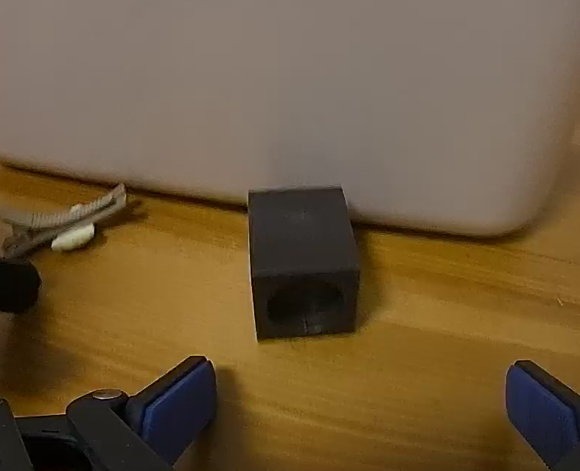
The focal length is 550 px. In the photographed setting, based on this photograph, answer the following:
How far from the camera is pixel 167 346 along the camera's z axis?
0.177 metres

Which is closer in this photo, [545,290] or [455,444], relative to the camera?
[455,444]

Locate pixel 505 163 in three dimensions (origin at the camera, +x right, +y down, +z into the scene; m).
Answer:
(0.072, -0.025, 0.174)

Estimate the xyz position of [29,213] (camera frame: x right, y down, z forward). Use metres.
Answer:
(-0.109, -0.009, 0.210)

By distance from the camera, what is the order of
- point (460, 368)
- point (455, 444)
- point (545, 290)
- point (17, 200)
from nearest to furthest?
point (455, 444), point (460, 368), point (545, 290), point (17, 200)

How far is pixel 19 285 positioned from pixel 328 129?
118mm

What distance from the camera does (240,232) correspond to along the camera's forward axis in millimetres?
216

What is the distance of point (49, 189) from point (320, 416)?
0.540ft

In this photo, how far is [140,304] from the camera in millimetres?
190

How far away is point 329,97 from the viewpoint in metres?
0.169

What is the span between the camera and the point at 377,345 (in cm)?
17.6

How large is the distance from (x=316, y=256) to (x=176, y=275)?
6.3cm

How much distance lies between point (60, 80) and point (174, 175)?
0.059m

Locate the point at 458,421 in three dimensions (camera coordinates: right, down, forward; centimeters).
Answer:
(5.0, 5.7, 15.4)

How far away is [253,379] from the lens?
16.7 centimetres

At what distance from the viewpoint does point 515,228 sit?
202mm

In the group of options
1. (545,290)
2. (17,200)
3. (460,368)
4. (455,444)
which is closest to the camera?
(455,444)

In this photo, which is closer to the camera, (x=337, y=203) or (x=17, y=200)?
(x=337, y=203)

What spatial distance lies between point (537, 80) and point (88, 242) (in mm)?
175

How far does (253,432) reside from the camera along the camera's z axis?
15.3 cm

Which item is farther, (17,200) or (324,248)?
(17,200)

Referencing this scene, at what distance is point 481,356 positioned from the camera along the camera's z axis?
171 mm
